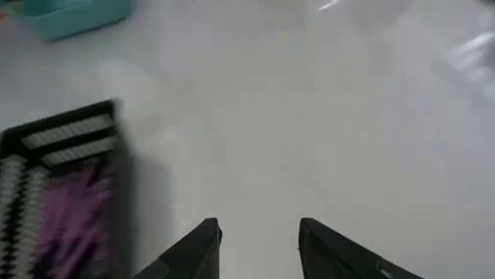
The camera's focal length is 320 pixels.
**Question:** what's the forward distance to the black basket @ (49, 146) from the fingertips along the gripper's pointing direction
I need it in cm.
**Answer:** The black basket @ (49, 146): 18.3 centimeters.

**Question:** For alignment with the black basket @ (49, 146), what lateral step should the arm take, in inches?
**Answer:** 6.9 inches to the left, roughly.

